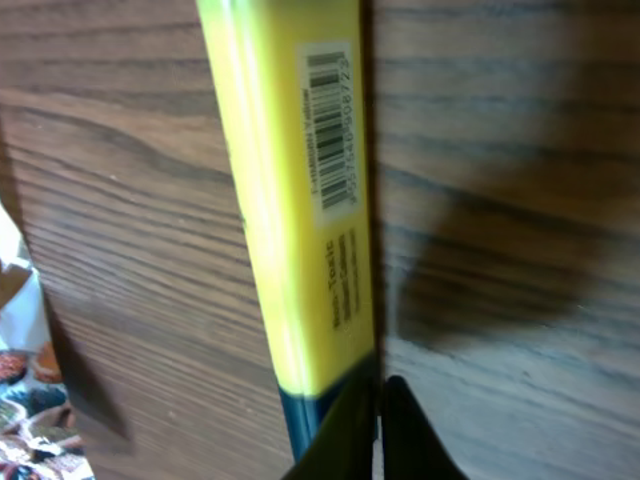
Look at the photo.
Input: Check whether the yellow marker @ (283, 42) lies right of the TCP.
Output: no
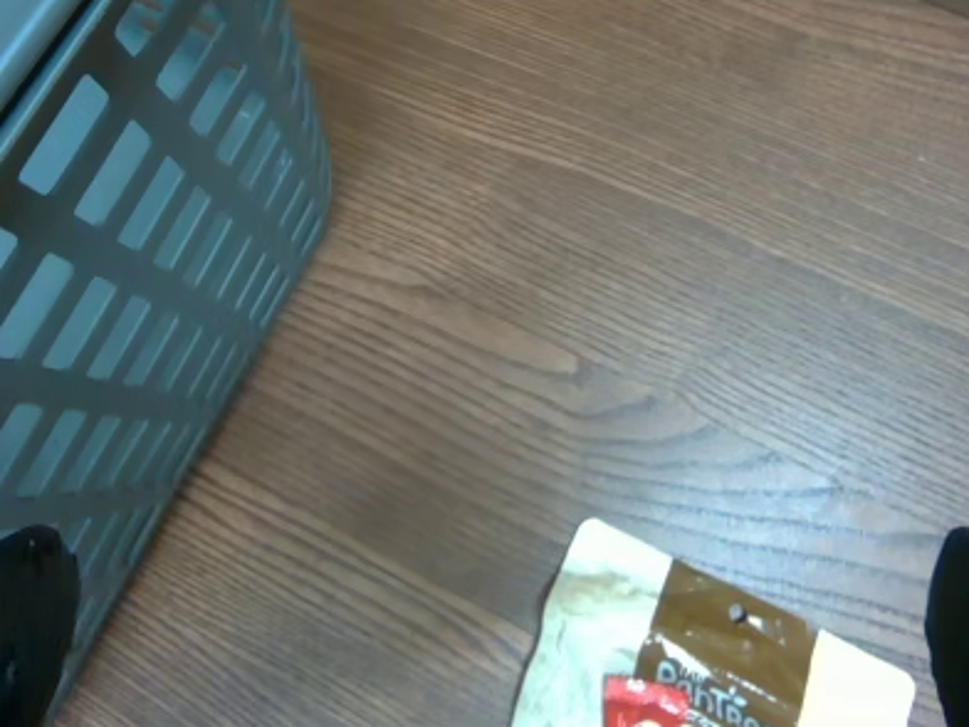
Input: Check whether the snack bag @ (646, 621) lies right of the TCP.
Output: yes
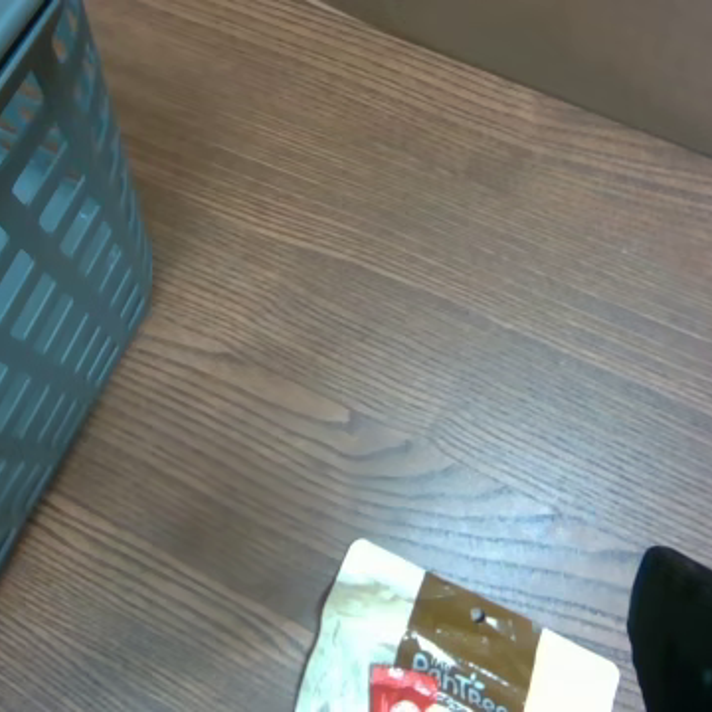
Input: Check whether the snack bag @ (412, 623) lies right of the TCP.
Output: yes
